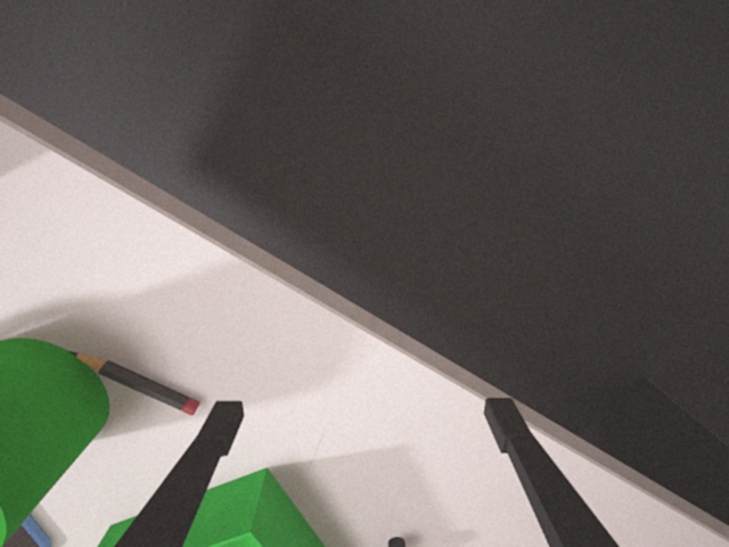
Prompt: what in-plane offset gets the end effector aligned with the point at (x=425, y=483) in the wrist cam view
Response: The offset is 49 mm to the right and 171 mm down.

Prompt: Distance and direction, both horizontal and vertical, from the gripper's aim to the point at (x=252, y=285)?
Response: Needs 69 mm to the left and 1 mm up to point at the point at (x=252, y=285).

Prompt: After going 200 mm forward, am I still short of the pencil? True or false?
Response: false

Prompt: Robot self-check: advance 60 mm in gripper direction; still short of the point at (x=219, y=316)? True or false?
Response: true

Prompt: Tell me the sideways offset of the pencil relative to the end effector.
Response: 147 mm to the left, more or less.

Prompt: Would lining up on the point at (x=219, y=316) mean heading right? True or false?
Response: false

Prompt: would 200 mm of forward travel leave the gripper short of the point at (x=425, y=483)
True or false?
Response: false

